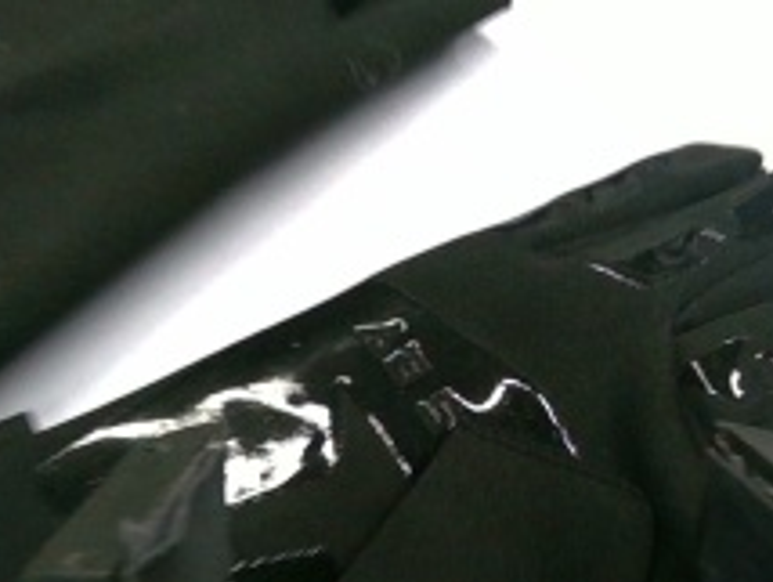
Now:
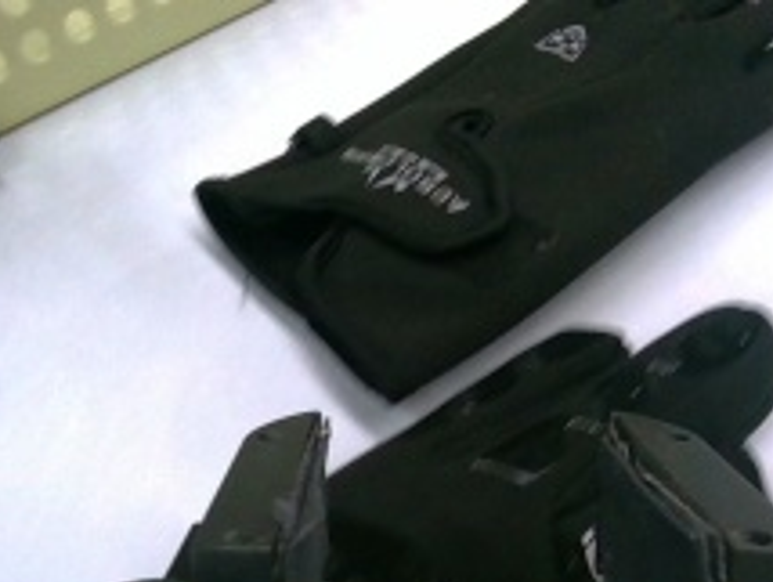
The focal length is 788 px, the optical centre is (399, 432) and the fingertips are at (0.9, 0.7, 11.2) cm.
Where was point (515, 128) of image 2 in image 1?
[10, 97]
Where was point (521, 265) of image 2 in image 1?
out of view
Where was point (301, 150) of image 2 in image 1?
out of view
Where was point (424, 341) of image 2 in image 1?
out of view
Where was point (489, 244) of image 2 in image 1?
out of view
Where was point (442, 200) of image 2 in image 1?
out of view
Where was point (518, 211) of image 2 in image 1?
out of view
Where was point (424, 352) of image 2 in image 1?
out of view
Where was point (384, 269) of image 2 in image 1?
out of view
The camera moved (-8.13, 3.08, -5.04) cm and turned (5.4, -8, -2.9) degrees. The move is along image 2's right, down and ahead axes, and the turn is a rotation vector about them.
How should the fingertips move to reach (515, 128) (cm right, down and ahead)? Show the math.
Match in image 1: (10, 97)
Lens distortion: small
Corrected for the turn = (10, 97) rotated by (-5.4, 8, 2.9) degrees = (163, 182)
Parallax in x = 163 - 515 = -352 px
Pixels from centre = 163 - 399 = -236 px
Depth = (focal length * move right - pixels from centre * move ahead) / parallax = (788 * (-8.13) - (-236) * (-5.04)) / (-352) = (-6406.44 - 1189.44) / (-352) = -7595.88 / (-352) = 21.6 cm
Right of the camera = (x - centre x) * depth / focal length = (515 - 399) * 21.6 / 788 = 3.2 cm
Down from the camera = (y - centre y) * depth / focal length = (128 - 432) * 21.6 / 788 = -8.3 cm
From the fingertips = (right, down, depth) - fingertips = (3.2, -8.3, 21.6) - (0.9, 0.7, 11.2) = (2.3, -9.0, 10.4) cm
Would closing now pinch that exact spot? no
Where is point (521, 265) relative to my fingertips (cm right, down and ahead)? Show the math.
Match in image 1: out of view, so can't triangulate
Depth ~ 18.3 cm
Right of the camera = (x - centre x) * depth / focal length = (521 - 399) * 18.3 / 788 = 2.8 cm
Down from the camera = (y - centre y) * depth / focal length = (265 - 432) * 18.3 / 788 = -3.9 cm
From the fingertips = (right, down, depth) - fingertips = (2.8, -3.9, 18.3) - (0.9, 0.7, 11.2) = (1.9, -4.6, 7.1) cm
Would closing now pinch that exact spot? no
